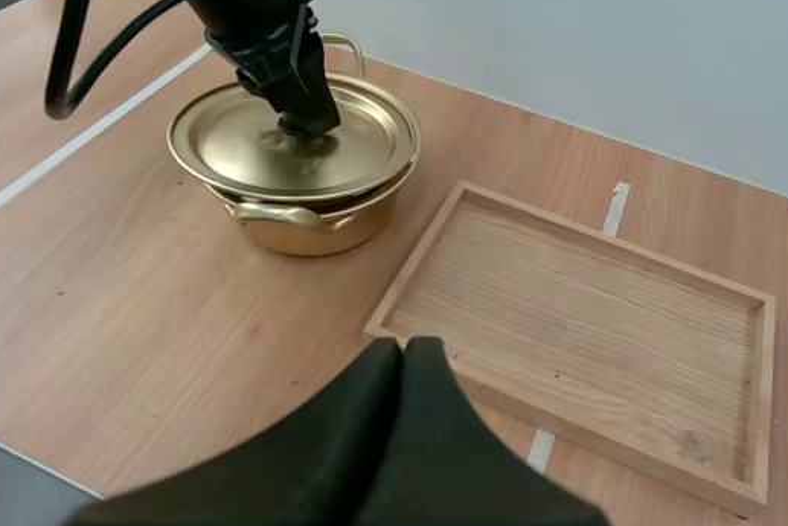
The longest side of the wooden tray at x=633, y=354 is approximately 25.8cm.
The Euclidean distance from the lid at x=227, y=141 to the wooden tray at x=633, y=354 measures 31.9cm.
